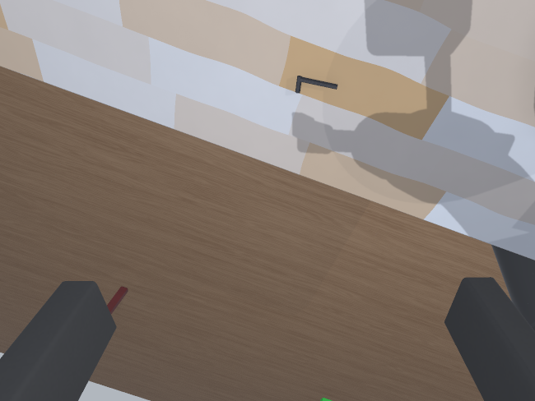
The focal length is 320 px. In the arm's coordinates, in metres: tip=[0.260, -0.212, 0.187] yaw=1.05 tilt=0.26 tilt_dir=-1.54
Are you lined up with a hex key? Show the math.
Hex key: pixel (313, 82)
Where the gripper would land: (349, 58)
Offset right in the picture ≈ -0.031 m
Offset up in the picture ≈ -0.022 m
Picture right, in the arm's axes = (cos(yaw), sin(yaw)) = (cos(1.05), sin(1.05)) = (0.498, 0.867)
Picture up, in the arm's axes = (-sin(yaw), cos(yaw)) = (-0.867, 0.498)
Move = offset right · picture right + offset up · picture up = -0.031 · (0.498, 0.867) + (-0.022) · (-0.867, 0.498) = (0.004, -0.038) m
Target = tip + move = (0.260, -0.212) + (0.004, -0.038) = (0.264, -0.250) m
Distance to move = √(0.004² + (-0.038)²) = 0.038 m
Lined up (within 0.02 m)? 0.038 ≥ 0.02, so no
